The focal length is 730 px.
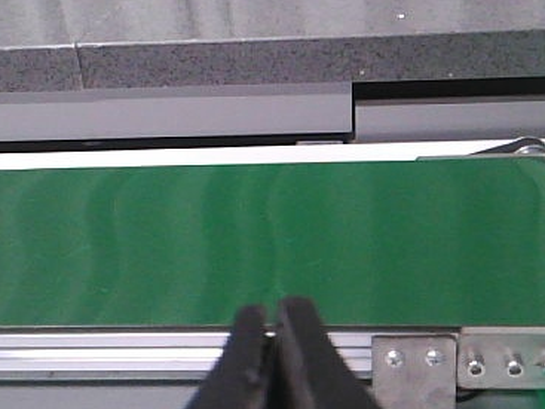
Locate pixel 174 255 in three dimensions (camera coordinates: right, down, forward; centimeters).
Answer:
(-4.7, 2.4, 35.4)

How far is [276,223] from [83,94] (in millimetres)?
305

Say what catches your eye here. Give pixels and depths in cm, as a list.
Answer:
- green conveyor belt (170, 243): 36.4 cm

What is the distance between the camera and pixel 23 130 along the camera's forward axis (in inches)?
24.97

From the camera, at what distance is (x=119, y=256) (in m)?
0.356

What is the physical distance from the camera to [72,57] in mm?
585

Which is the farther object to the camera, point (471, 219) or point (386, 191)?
point (386, 191)

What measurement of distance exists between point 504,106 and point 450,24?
0.269ft

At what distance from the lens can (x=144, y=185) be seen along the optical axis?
41.8cm

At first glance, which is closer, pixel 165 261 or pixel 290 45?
pixel 165 261

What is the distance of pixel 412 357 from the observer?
0.299m

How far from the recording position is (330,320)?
305mm

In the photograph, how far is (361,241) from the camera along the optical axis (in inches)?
13.91

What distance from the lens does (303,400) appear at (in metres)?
0.085

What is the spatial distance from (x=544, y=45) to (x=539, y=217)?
9.48 inches

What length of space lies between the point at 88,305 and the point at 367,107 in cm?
34.9

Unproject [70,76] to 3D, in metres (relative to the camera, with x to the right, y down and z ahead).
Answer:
(-0.165, -0.105, 0.593)

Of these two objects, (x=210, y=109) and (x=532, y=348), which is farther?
(x=210, y=109)
